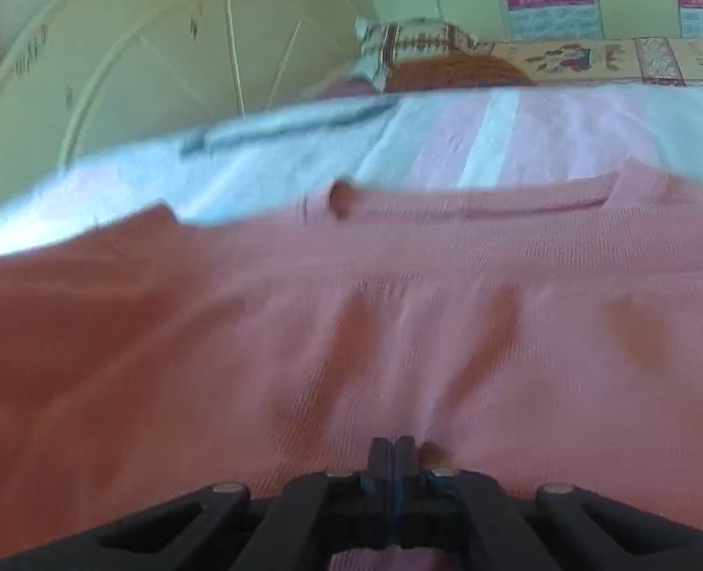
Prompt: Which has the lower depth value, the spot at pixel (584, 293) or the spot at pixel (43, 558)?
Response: The spot at pixel (43, 558).

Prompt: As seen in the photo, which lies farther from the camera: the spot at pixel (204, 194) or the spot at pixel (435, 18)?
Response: The spot at pixel (435, 18).

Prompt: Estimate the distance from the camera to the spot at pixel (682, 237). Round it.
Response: Approximately 19 cm.

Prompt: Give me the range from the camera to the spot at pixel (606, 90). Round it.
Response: Approximately 34 cm.

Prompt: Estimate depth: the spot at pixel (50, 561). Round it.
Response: Approximately 6 cm.

